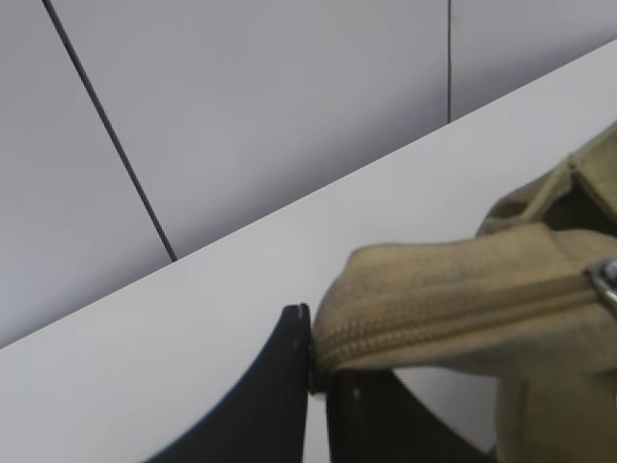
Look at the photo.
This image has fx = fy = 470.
Range to the point at column 456, row 30? Answer in a sentence.
=> The camera is 543 millimeters from the point at column 456, row 30.
What distance separates the point at column 404, row 103 from the point at column 254, row 324? Answer in a sentence.
=> My estimate is 325 millimeters.
Can you tell me which is farther away, the point at column 404, row 103 or the point at column 110, row 209? Answer in a sentence.
=> The point at column 404, row 103 is the more distant one.
Find the depth of the point at column 254, row 324. Answer in a sentence.
=> It's roughly 364 millimeters from the lens.
the depth at the point at column 167, row 102? Tell me briefly.
=> Depth: 398 millimeters.
